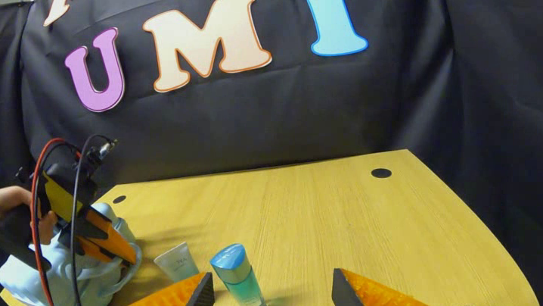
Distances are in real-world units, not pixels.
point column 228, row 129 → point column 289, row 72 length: 0.265 m
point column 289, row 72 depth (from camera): 0.662 m
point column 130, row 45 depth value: 0.627 m
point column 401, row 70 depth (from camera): 0.626 m
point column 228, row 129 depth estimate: 0.734 m
